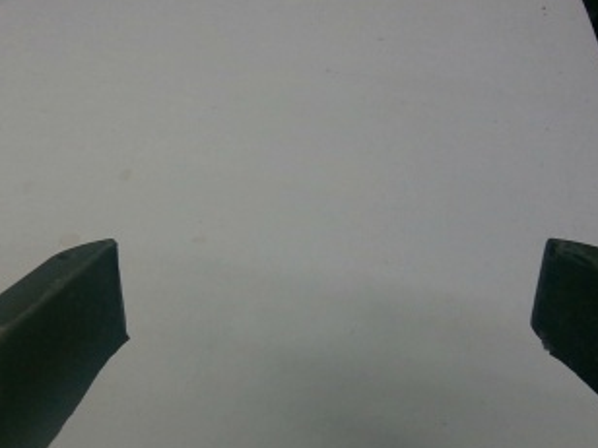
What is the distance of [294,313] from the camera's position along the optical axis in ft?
0.525

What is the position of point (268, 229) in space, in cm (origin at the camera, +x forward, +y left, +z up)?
(18.5, 1.3, -0.3)

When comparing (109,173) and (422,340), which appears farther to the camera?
(109,173)

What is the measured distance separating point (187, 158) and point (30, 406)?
166 mm

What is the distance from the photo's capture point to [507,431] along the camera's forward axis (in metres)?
0.134

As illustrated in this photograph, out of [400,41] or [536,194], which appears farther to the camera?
[400,41]

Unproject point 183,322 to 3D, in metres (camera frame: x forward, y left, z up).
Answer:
(0.158, 0.044, -0.037)

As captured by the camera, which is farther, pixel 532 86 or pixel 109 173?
pixel 532 86

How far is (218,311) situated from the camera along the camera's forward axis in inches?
6.33

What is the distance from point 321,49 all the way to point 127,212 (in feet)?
0.548

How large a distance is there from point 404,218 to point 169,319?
10.7 centimetres

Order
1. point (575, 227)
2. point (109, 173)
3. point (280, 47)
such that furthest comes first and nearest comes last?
1. point (280, 47)
2. point (109, 173)
3. point (575, 227)

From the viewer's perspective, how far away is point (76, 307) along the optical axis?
2.79 inches

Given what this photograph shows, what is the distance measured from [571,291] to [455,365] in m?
0.077

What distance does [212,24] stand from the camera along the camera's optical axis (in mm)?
303

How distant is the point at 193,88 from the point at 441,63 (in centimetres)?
15.4

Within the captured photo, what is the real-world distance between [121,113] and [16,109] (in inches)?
2.57

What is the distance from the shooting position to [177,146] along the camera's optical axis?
220 millimetres

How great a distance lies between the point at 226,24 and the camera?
11.91 inches

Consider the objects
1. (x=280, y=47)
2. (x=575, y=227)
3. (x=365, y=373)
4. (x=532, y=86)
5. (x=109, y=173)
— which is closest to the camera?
(x=365, y=373)

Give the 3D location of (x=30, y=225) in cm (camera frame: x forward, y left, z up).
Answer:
(18.8, 12.3, -0.1)

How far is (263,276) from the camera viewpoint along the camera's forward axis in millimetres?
170

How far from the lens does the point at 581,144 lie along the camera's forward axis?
21.7 centimetres
